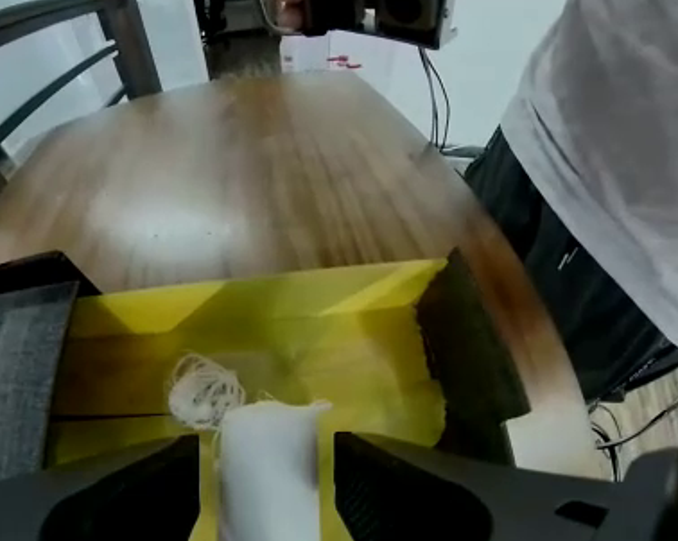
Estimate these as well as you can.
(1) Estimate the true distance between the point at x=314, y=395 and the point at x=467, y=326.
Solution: about 8.1 centimetres
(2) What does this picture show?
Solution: A gripper reaches over an open box with a yellow inside, holding a white object and a tangle of pale string, on a wooden table with a person standing beside it.
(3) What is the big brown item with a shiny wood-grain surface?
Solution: It is a wooden table.
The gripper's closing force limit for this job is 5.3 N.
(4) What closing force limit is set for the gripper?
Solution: 5.3 N
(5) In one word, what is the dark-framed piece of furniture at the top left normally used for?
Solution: Sitting
